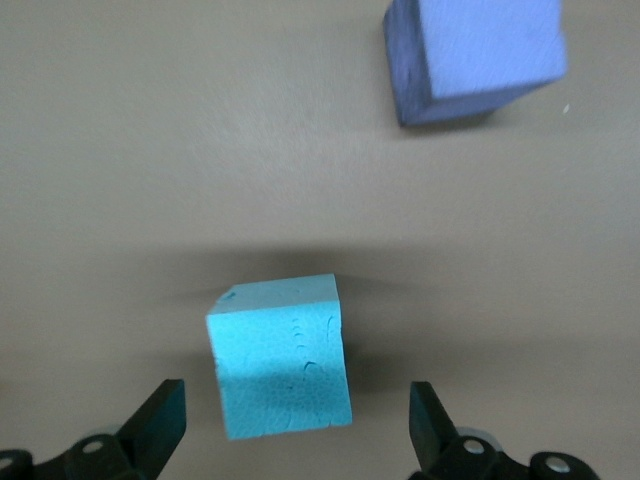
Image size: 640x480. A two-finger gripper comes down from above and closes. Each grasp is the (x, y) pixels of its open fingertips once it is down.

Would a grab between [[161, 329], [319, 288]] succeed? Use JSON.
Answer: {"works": false, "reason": "finger_hits_object"}

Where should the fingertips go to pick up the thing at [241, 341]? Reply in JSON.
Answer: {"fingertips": [[208, 354], [361, 337]]}

